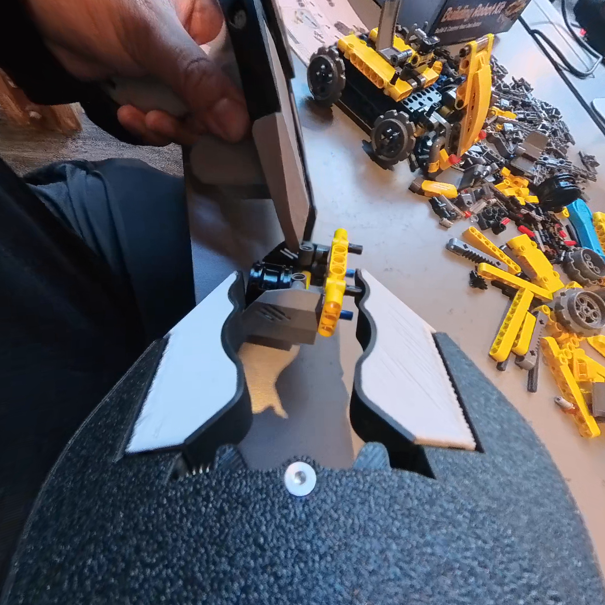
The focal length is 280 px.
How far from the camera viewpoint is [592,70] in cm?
47.6

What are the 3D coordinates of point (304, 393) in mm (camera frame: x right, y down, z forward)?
(1, 51, 157)

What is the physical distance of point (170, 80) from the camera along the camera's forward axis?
0.130 metres

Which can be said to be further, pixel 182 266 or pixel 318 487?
pixel 182 266

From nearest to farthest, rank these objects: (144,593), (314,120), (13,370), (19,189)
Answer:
(144,593) → (13,370) → (19,189) → (314,120)

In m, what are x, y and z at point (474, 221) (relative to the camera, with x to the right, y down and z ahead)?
(0.157, -0.074, 0.251)

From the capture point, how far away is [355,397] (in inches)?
2.98

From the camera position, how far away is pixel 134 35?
0.404 feet

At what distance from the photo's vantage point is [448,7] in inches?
12.47

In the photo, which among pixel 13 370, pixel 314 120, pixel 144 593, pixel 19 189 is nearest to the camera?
pixel 144 593

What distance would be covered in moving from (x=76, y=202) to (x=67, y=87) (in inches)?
5.12

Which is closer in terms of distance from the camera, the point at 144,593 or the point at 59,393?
the point at 144,593

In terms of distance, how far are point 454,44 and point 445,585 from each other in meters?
0.563

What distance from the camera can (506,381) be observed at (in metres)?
0.197

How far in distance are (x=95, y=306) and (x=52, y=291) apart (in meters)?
0.025

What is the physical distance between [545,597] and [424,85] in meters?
0.331

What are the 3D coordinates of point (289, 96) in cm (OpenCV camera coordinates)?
(-0.7, -12.5, 16.7)

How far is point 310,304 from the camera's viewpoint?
0.123 meters

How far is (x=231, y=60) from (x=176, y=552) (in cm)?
17.5

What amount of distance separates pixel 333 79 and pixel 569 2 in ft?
10.422

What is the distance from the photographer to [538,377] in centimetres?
20.6

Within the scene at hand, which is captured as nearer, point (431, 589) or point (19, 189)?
point (431, 589)

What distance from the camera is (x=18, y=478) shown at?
0.094 meters
